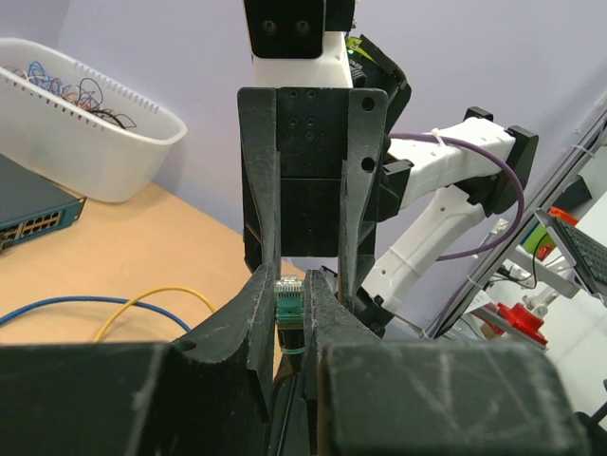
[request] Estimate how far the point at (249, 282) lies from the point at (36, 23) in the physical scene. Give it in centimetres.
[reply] About 87.0 cm.
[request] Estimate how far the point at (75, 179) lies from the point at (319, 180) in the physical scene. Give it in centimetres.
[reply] About 56.0 cm.
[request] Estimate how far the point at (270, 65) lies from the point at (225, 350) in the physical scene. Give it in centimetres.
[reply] About 18.4 cm.
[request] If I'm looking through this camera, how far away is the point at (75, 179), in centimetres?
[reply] Roughly 60.9 cm.
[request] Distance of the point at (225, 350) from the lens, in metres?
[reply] About 0.070 m.
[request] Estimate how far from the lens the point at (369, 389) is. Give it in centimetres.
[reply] 3.1 cm.
